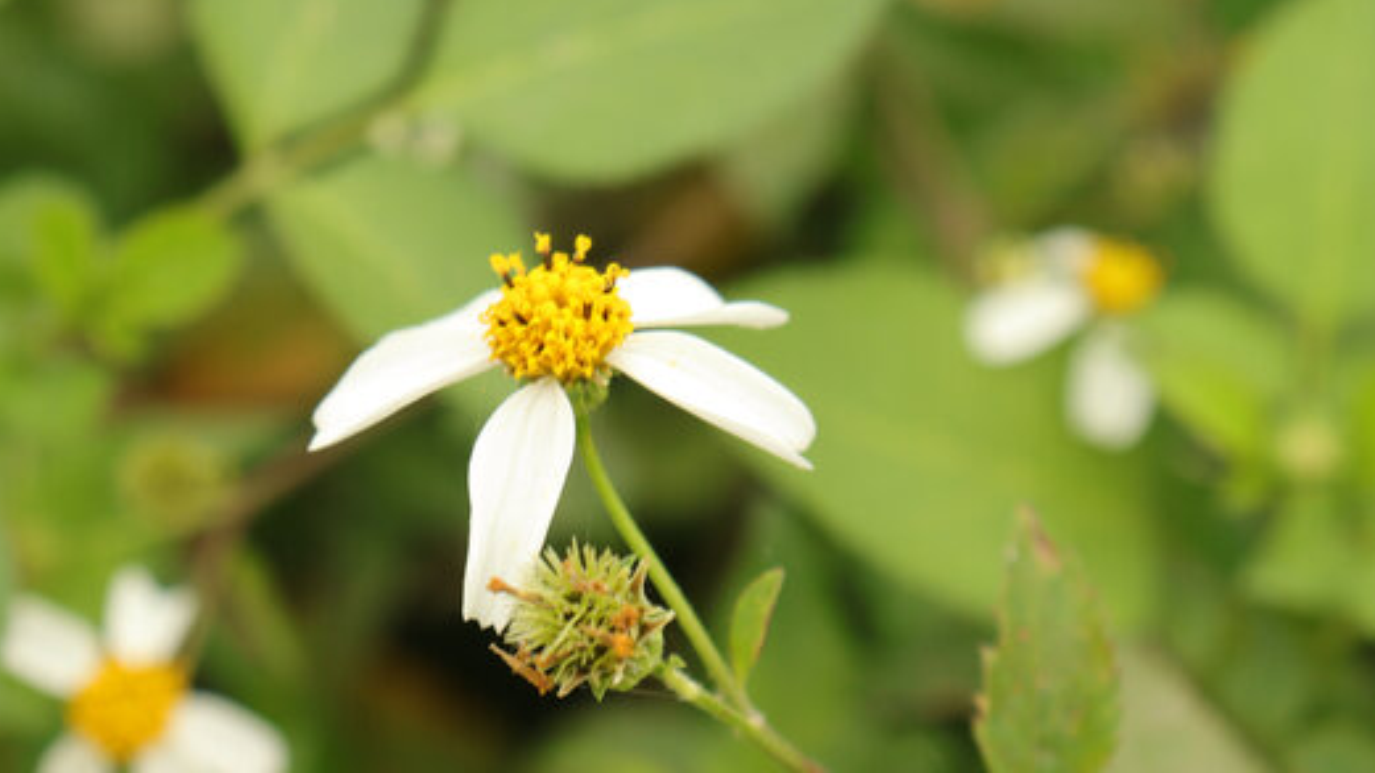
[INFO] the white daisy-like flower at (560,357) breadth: 1.2 inches
